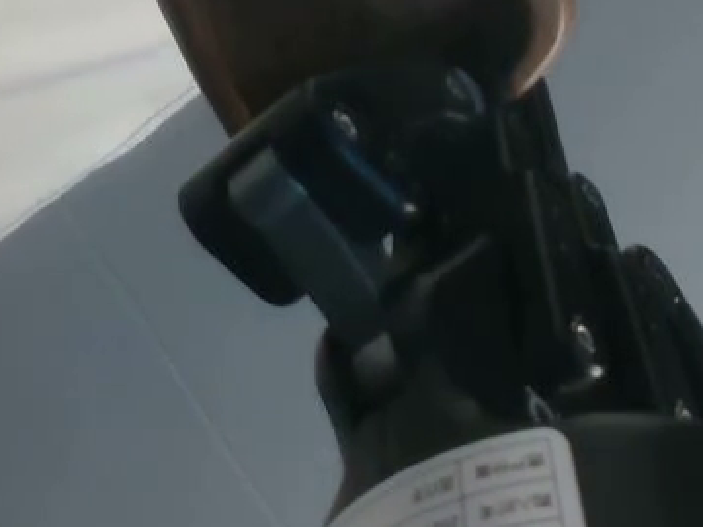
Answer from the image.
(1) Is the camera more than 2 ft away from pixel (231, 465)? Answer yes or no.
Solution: Yes
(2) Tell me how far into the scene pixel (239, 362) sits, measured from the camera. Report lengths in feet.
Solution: 4 ft
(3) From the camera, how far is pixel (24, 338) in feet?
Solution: 4 ft
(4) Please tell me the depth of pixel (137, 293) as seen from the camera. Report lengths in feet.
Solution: 4 ft
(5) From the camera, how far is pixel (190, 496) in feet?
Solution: 4 ft
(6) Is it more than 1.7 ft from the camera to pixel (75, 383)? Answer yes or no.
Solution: Yes
